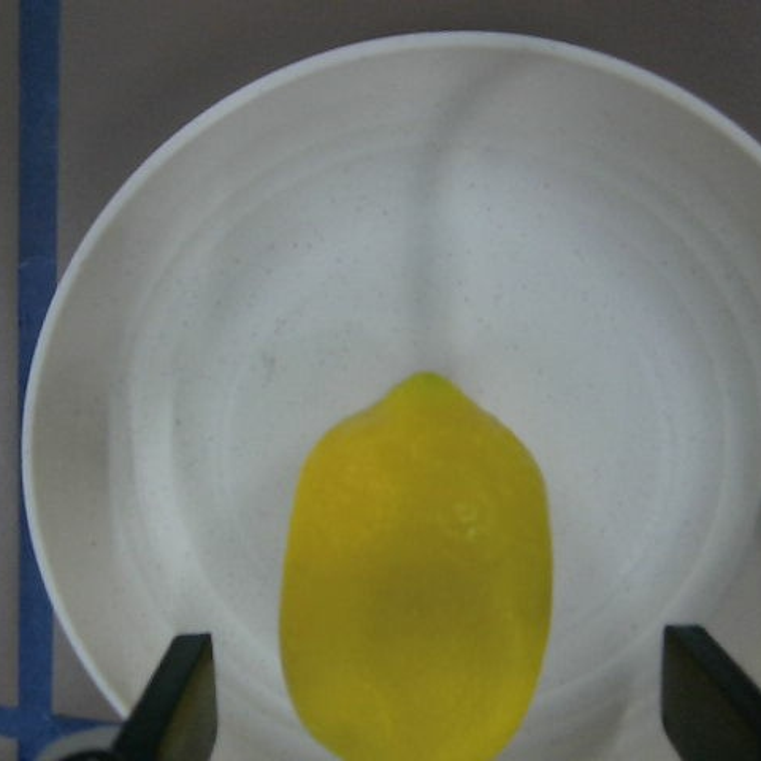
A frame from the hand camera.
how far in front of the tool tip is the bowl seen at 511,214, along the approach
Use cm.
2.6 centimetres
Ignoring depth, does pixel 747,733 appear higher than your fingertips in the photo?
no
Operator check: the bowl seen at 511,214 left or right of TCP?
right
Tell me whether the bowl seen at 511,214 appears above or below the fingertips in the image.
above
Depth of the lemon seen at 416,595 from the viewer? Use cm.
13.6 centimetres
